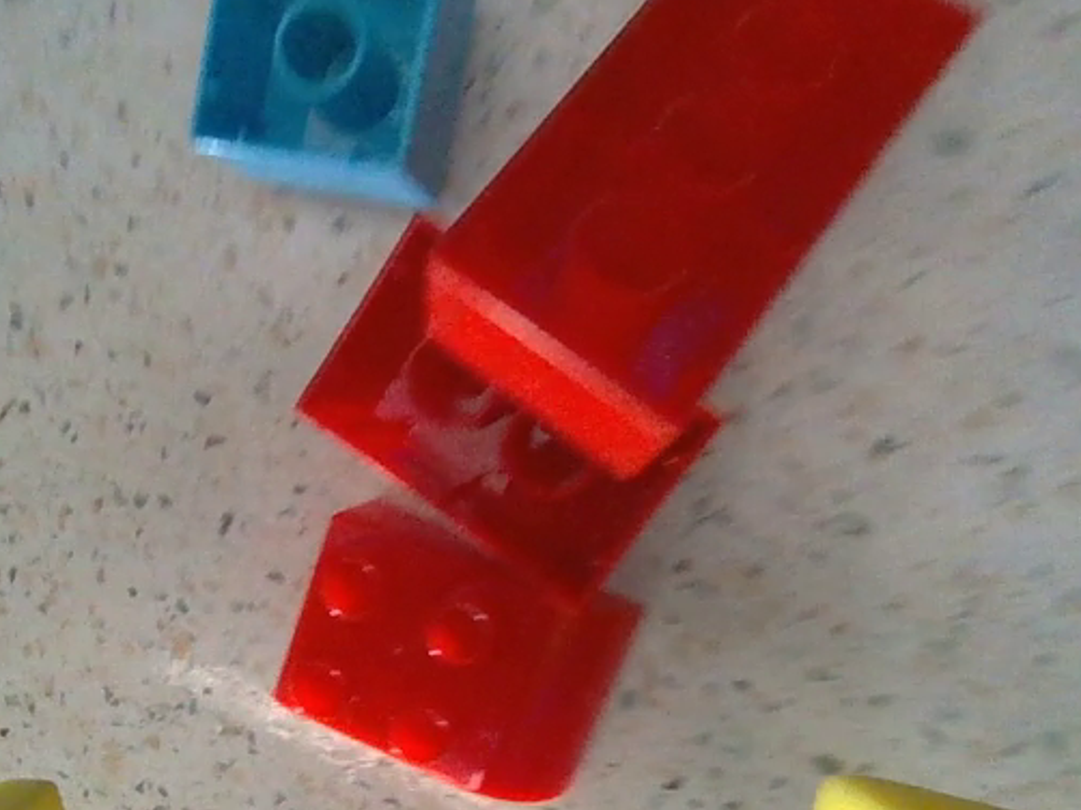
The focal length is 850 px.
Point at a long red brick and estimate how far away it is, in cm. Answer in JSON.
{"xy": [700, 199], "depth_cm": 9.0}
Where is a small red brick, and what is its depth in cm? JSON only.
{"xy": [453, 658], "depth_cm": 11.8}
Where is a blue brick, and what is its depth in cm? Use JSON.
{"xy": [337, 80], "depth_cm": 11.2}
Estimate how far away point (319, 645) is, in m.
0.12
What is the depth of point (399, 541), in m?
0.12
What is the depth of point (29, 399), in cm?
15.3
